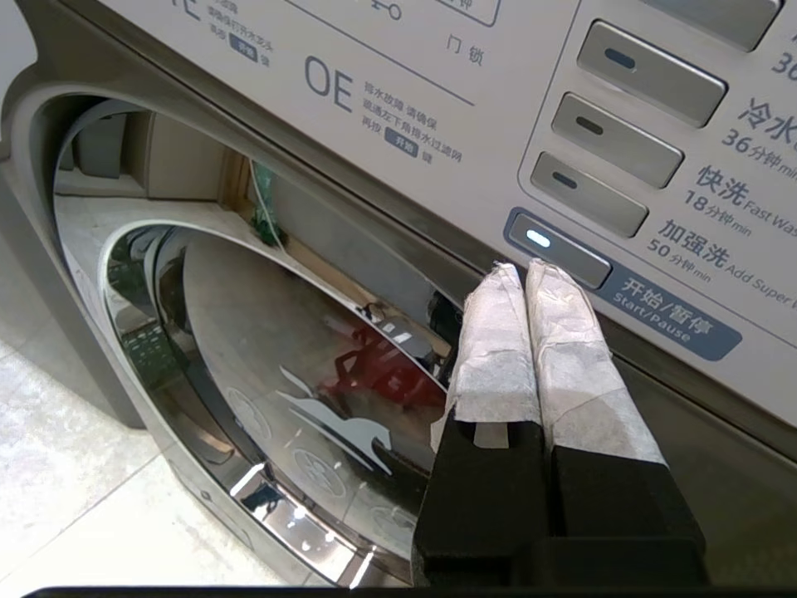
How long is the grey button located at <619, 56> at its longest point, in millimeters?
around 29 mm
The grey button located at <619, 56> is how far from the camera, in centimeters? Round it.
around 11 cm
